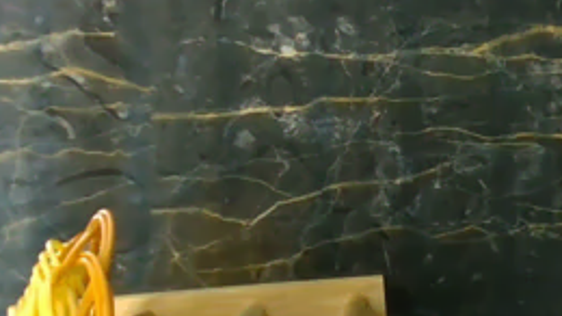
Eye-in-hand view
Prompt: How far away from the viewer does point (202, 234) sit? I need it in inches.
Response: About 16.9 inches from the camera.

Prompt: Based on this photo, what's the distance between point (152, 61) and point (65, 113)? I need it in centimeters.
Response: Straight line: 4.3 centimeters.

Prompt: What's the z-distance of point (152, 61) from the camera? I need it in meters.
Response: Somewhere near 0.432 meters.

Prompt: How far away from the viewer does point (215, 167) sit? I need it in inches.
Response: Approximately 16.8 inches.

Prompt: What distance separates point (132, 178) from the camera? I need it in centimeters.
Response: Somewhere near 43.2 centimeters.

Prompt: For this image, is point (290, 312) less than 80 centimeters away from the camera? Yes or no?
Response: yes

